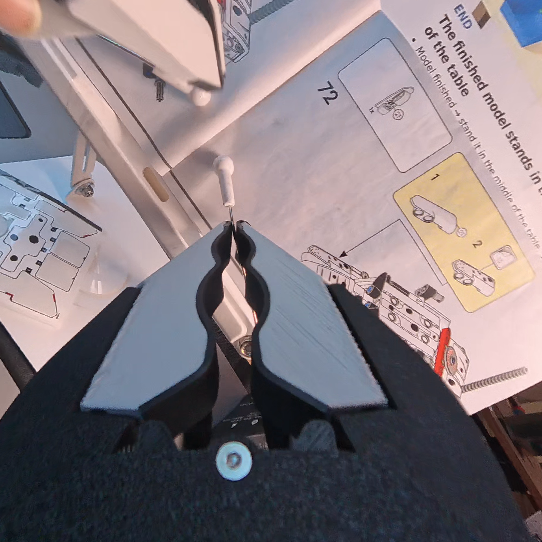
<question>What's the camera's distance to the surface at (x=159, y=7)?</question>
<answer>around 8.0 centimeters</answer>
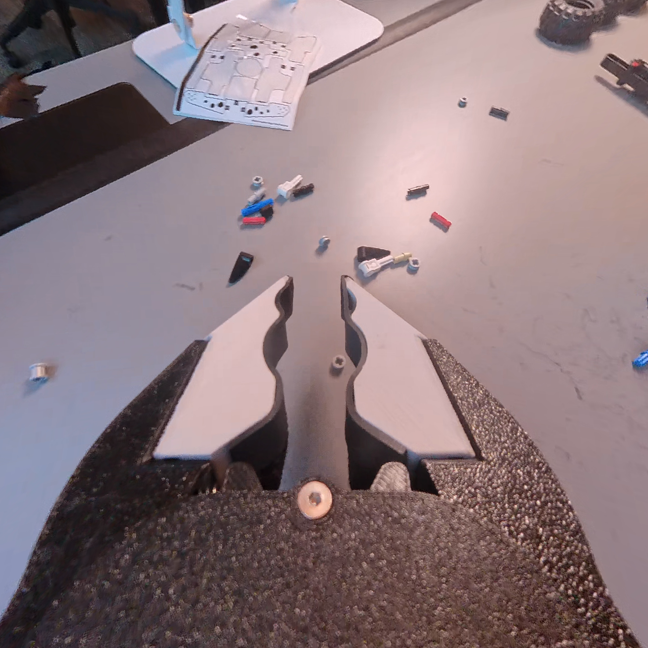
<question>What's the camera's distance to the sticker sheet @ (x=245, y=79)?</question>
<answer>around 25.0 centimeters</answer>
